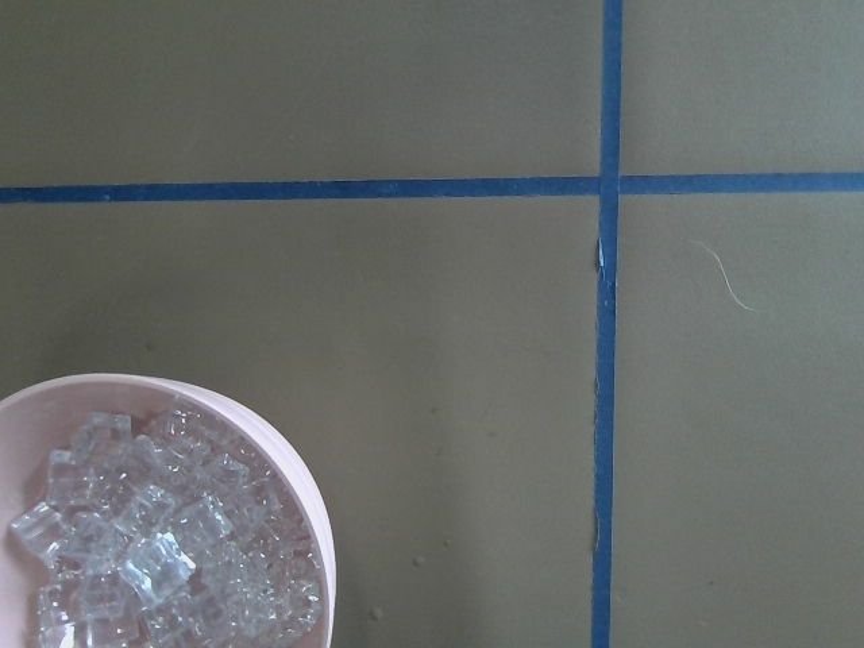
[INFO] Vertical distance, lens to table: 14.0 in.
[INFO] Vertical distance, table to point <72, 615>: 1.9 in.
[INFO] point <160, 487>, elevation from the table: 1.8 in.
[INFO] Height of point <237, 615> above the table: 1.9 in.
